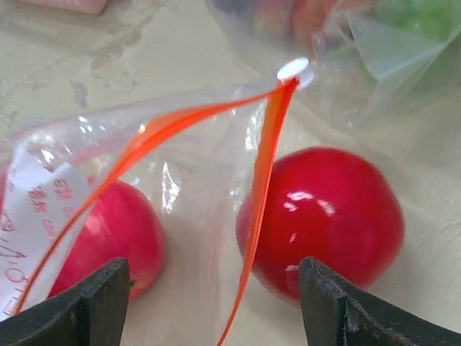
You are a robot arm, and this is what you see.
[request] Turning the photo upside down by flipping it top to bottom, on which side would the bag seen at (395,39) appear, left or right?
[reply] right
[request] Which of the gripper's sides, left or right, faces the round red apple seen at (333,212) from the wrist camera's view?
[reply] right
